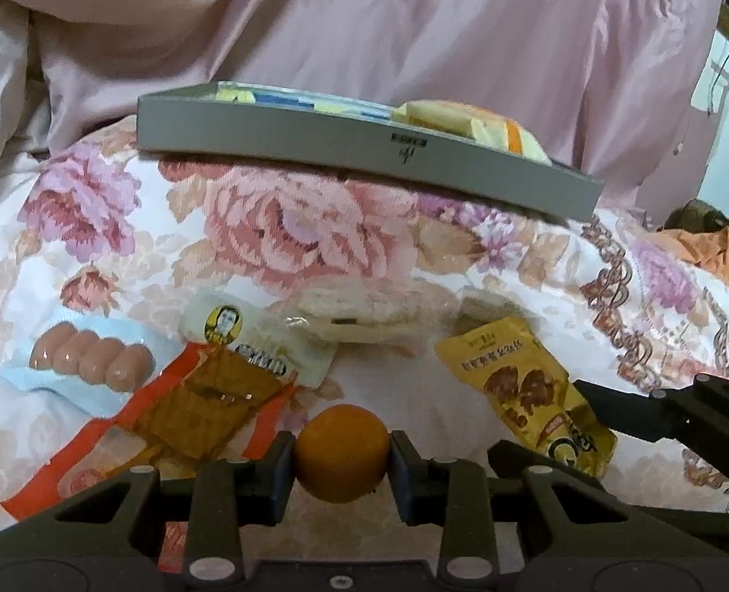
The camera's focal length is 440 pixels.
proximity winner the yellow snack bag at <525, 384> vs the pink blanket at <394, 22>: The yellow snack bag.
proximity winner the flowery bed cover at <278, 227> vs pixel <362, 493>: Pixel <362, 493>.
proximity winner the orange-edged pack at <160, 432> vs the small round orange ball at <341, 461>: The small round orange ball.
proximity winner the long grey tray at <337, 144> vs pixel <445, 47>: The long grey tray at <337, 144>.
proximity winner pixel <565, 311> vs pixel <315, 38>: Pixel <565, 311>.
